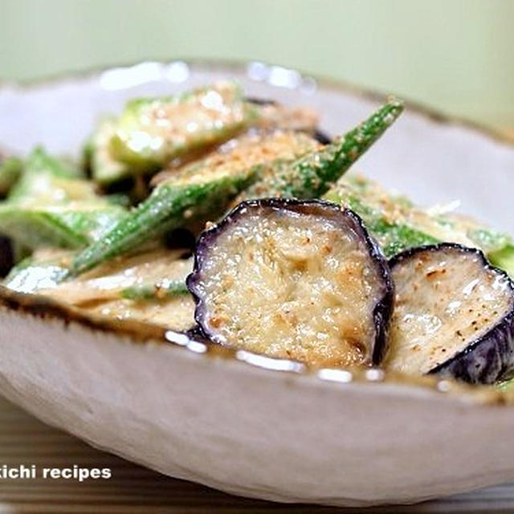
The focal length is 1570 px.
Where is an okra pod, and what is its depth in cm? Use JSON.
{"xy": [196, 194], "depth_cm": 34.4}
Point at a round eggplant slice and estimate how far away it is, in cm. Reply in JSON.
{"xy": [293, 283], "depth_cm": 30.5}
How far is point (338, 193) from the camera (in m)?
0.34
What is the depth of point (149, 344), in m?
0.26
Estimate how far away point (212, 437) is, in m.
0.27
